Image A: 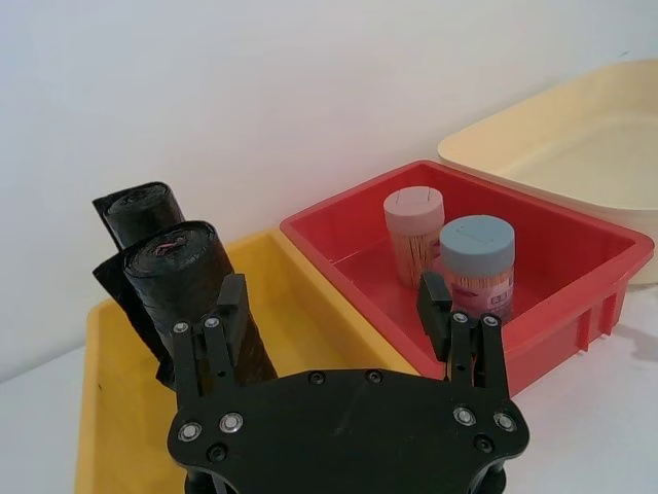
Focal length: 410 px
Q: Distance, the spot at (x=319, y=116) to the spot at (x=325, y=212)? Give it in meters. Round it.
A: 0.11 m.
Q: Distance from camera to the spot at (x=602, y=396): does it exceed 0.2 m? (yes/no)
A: Yes.
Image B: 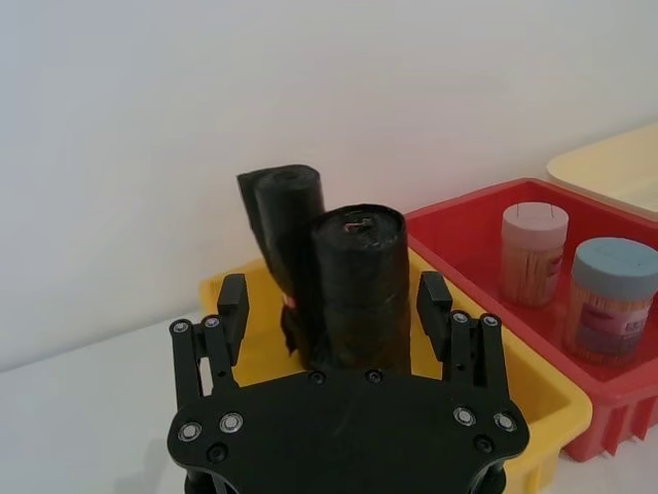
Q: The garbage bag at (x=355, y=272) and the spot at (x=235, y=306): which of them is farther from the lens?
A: The garbage bag at (x=355, y=272).
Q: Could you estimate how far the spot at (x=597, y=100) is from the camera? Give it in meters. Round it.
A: 0.55 m.
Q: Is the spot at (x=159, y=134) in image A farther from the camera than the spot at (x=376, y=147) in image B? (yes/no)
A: No.
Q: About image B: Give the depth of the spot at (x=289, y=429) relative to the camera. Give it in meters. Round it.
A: 0.10 m.
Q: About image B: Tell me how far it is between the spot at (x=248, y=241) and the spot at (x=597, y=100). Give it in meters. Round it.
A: 0.51 m.
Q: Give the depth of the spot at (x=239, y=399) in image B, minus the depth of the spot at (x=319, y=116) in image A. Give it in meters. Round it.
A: -0.35 m.
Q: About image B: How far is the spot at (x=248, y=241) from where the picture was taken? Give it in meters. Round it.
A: 0.47 m.
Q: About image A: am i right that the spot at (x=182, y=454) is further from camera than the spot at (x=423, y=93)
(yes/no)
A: No.
